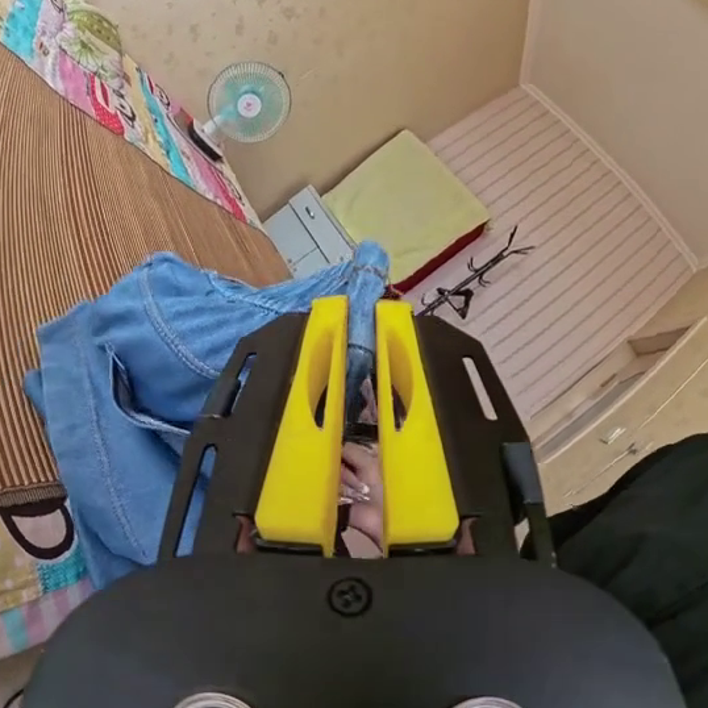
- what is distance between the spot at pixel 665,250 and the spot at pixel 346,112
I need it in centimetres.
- It's about 306.6 cm.
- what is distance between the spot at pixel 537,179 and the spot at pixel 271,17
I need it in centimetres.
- It's about 257.4 cm.
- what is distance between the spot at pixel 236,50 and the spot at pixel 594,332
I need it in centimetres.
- It's about 320.7 cm.
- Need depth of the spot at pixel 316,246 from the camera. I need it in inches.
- Roughly 100.4 in.
